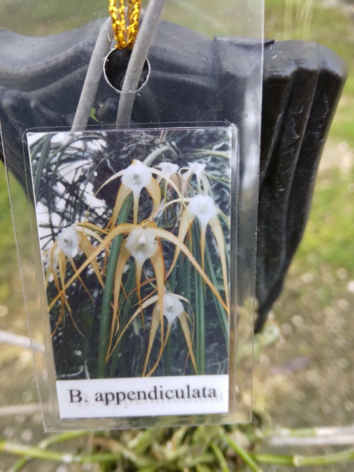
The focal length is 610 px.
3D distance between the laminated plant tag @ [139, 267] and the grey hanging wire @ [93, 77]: 48mm
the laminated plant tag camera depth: 156mm
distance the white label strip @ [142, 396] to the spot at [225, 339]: 28mm
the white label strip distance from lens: 168mm
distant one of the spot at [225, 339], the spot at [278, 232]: the spot at [278, 232]
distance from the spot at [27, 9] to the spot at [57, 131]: 33mm
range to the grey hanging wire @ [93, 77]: 146mm
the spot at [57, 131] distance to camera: 149mm
